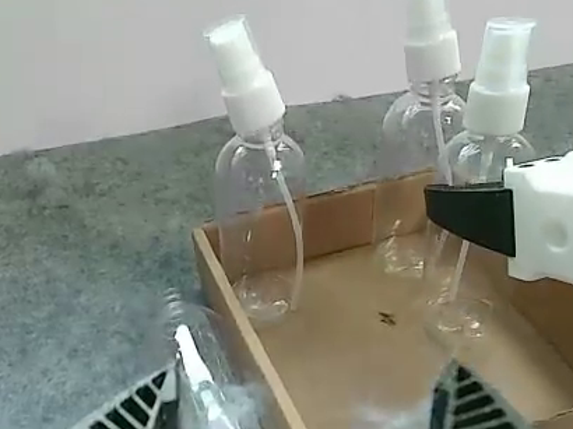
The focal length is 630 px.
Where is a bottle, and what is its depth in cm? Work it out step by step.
Position in the image: (259, 175)
Edges: (215, 171), (303, 167)
Size in pixels = √((303 - 215)² + (171 - 167)²) = 88 px
True size ≈ 3.9 cm
Depth = focal length × true size / size in pixels = 630 × 3.9 / 88 = 27.9 cm
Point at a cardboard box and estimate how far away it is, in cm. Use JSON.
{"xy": [348, 366], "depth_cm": 29.9}
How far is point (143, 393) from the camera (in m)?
0.125
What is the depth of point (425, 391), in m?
0.286
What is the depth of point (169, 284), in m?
0.347
